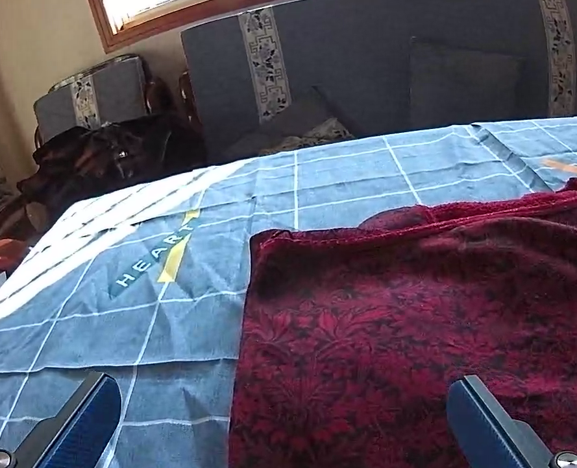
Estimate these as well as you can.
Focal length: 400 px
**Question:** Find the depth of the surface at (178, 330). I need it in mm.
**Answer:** The surface at (178, 330) sits about 310 mm away.

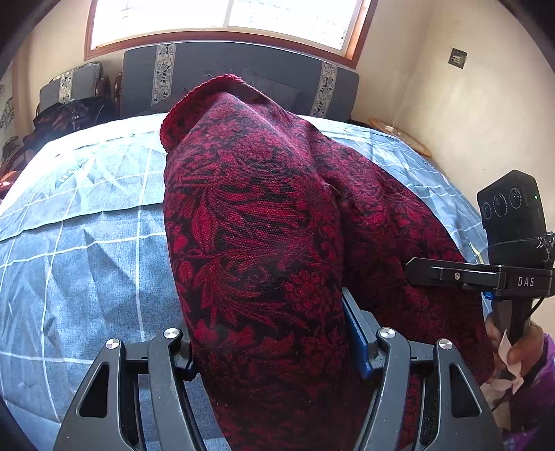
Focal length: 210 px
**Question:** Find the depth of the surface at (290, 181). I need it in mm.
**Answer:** The surface at (290, 181) sits about 94 mm away.

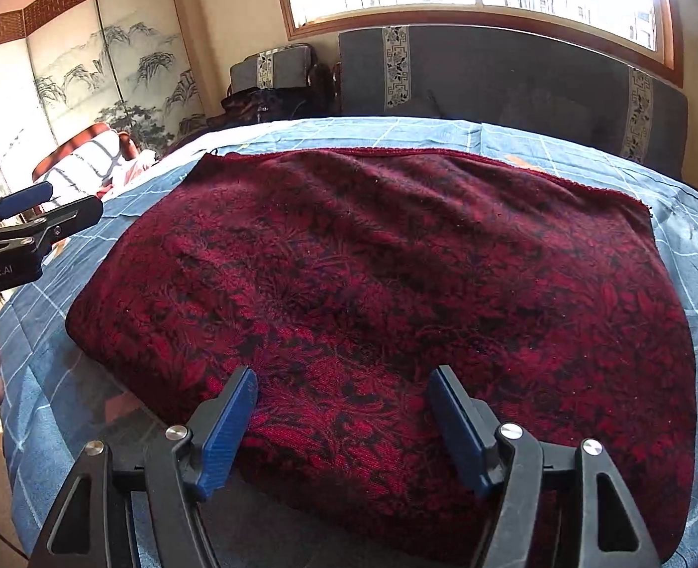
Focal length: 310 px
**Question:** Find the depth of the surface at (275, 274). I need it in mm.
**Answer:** The surface at (275, 274) sits about 165 mm away.

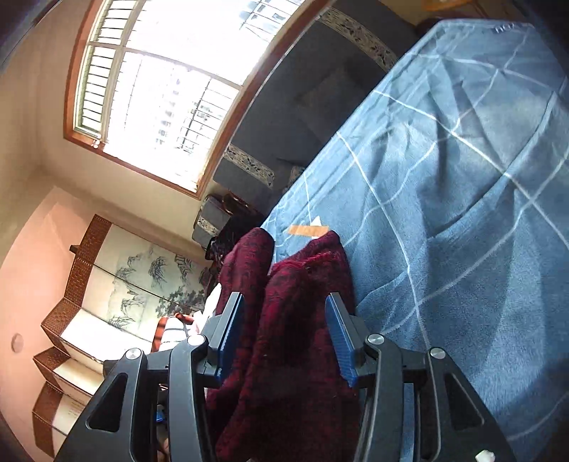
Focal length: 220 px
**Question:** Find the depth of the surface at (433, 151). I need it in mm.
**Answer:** The surface at (433, 151) sits about 173 mm away.

